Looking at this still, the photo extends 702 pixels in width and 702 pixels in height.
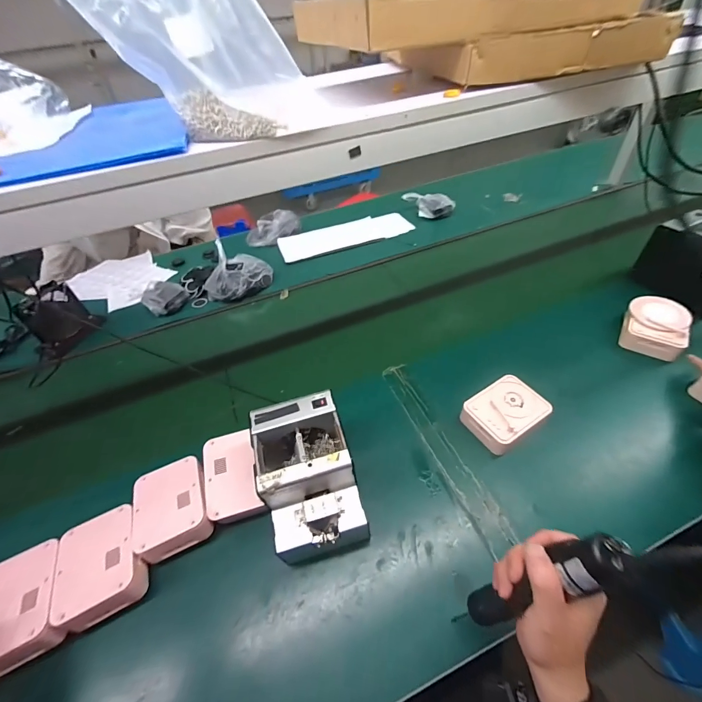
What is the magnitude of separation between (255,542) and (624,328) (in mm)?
803

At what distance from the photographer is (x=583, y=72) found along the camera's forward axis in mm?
457

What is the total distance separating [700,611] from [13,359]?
67.68 inches

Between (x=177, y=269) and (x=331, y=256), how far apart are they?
0.491 meters

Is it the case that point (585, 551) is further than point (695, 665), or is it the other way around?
point (695, 665)

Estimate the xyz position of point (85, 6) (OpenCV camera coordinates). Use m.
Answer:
(-0.234, -0.304, 0.305)

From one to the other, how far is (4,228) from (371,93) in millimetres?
464

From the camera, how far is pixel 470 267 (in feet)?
3.227

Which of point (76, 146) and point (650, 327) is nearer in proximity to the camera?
point (76, 146)

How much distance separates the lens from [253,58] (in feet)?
1.084

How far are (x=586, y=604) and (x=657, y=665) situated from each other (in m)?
1.000

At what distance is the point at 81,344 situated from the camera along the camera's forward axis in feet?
2.926

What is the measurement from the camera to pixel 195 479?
54.0 cm

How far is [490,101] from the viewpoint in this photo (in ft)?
1.500

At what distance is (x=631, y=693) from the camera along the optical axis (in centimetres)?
90.5

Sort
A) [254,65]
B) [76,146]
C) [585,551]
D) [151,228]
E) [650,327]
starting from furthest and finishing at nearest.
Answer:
[151,228] → [650,327] → [76,146] → [254,65] → [585,551]

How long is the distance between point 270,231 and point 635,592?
4.804ft

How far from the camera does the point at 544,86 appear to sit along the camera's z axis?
0.456m

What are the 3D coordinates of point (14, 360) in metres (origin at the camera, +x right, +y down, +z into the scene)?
(-0.825, 0.023, 0.847)

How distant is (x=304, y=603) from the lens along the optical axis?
0.465 meters

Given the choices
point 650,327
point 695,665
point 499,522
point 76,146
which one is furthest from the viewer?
point 695,665

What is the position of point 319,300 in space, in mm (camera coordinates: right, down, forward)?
(-88, -141, 964)
